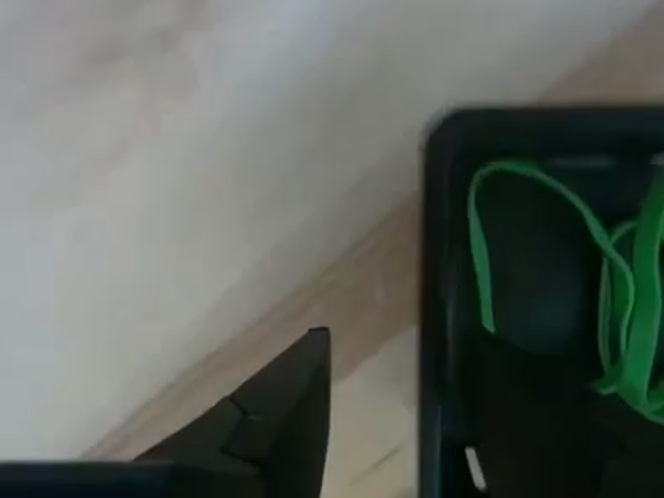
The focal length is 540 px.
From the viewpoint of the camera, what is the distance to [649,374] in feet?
0.449

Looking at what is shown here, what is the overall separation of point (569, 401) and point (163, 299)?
0.115 meters

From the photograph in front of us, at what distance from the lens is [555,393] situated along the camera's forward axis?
74 mm

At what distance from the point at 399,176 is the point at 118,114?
74mm

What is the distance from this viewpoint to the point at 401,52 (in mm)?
137

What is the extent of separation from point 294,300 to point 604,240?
0.278 ft

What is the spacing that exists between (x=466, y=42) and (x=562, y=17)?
0.025m

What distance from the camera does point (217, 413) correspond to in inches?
2.73

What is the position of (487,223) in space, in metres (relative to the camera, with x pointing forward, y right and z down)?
(0.142, 0.041, -0.007)

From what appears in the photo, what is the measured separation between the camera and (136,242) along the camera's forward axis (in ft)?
0.490

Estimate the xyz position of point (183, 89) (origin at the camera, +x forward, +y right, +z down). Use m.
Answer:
(0.139, -0.037, -0.040)

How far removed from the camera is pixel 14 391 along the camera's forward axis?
0.528ft

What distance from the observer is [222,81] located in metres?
0.138

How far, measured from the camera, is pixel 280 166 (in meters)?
0.144

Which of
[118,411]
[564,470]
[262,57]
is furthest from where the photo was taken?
[118,411]

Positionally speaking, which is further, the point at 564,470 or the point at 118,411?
the point at 118,411

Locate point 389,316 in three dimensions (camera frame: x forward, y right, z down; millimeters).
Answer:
(157, 17, 19)

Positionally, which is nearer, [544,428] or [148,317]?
[544,428]

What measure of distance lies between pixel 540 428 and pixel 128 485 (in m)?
0.054

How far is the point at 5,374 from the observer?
16.0 centimetres

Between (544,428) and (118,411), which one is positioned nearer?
(544,428)

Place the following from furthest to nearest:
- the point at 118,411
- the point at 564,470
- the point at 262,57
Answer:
the point at 118,411, the point at 262,57, the point at 564,470

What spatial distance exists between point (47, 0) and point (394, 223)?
0.102m
